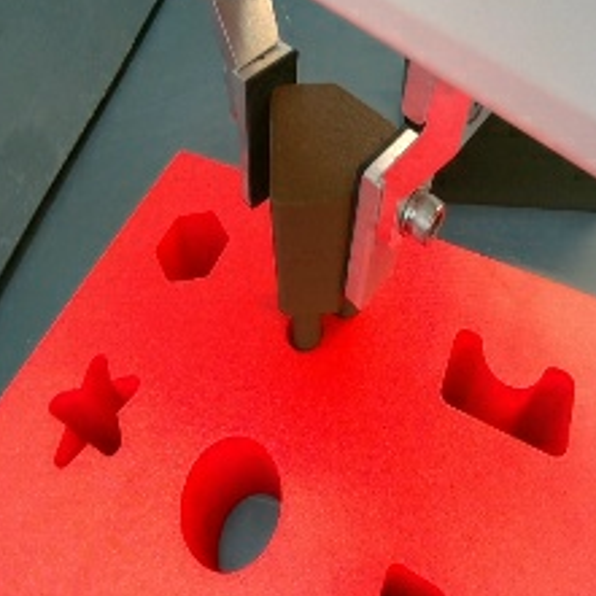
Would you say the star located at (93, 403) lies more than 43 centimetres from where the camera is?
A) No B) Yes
A)
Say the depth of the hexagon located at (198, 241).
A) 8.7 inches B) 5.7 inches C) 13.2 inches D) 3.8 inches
A)
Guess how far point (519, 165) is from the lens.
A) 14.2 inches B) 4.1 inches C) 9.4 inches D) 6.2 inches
C)
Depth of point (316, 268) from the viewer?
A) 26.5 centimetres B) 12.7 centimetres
B)
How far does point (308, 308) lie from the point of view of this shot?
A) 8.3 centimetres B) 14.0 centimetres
B)
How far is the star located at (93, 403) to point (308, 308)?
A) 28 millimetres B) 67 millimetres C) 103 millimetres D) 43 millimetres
C)
